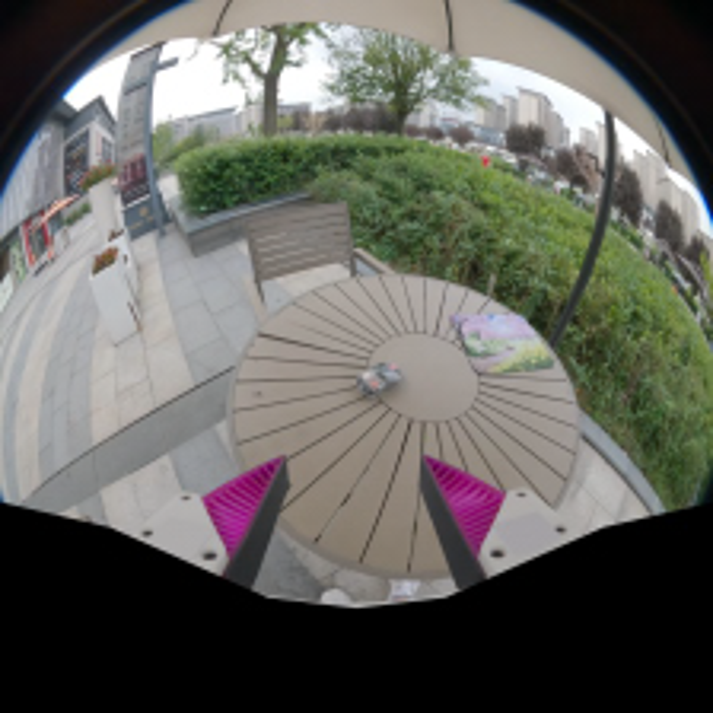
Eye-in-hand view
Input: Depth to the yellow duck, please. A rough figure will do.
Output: I can't find the yellow duck in this picture.
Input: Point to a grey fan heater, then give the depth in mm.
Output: I can't answer that: there isn't a grey fan heater in the photo.
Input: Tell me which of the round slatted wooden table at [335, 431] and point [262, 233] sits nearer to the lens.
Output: the round slatted wooden table at [335, 431]
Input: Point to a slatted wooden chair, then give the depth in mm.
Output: [303, 243], 1193 mm
